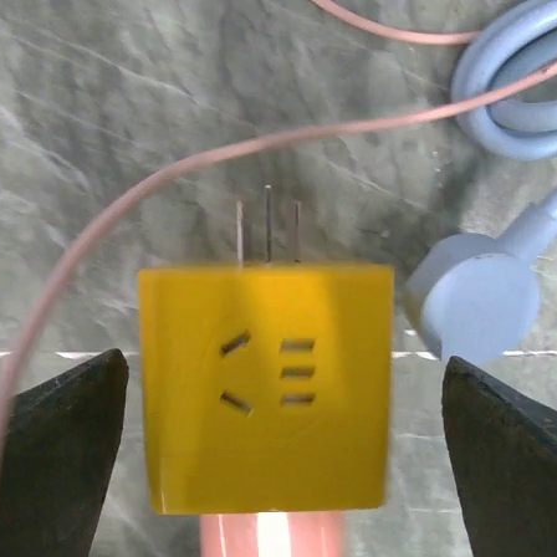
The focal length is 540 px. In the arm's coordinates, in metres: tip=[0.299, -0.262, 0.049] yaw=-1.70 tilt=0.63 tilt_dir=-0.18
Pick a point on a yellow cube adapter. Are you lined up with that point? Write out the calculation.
Yellow cube adapter: pixel (266, 347)
Spot straight below the gripper: (285, 364)
Error right in the picture ≈ -0.004 m
Error up in the picture ≈ 0.015 m
Picture right, in the arm's axes = (cos(yaw), sin(yaw)) = (cos(-1.70), sin(-1.70)) = (-0.129, -0.992)
Picture up, in the arm's axes = (-sin(yaw), cos(yaw)) = (0.992, -0.129)
Move = error right * picture right + error up * picture up = -0.004 * (-0.129, -0.992) + 0.015 * (0.992, -0.129) = (0.015, 0.002) m
Target = tip + move = (0.299, -0.262) + (0.015, 0.002) = (0.314, -0.260) m
Length of the move = sqrt(0.015^2 + 0.002^2) = 0.015 m
Lined up (within 0.02 m)? 0.015 < 0.02, so yes
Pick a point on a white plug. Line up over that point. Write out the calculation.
White plug: pixel (471, 292)
Spot straight below the gripper: (285, 364)
Error right in the picture ≈ 0.052 m
Error up in the picture ≈ 0.020 m
Picture right, in the arm's axes = (cos(yaw), sin(yaw)) = (cos(-1.70), sin(-1.70)) = (-0.129, -0.992)
Picture up, in the arm's axes = (-sin(yaw), cos(yaw)) = (0.992, -0.129)
Move = error right * picture right + error up * picture up = 0.052 * (-0.129, -0.992) + 0.020 * (0.992, -0.129) = (0.013, -0.054) m
Target = tip + move = (0.299, -0.262) + (0.013, -0.054) = (0.312, -0.316) m
Length of the move = sqrt(0.013^2 + (-0.054)^2) = 0.056 m
Lined up already (within 0.02 m)? 0.056 >= 0.02, so no
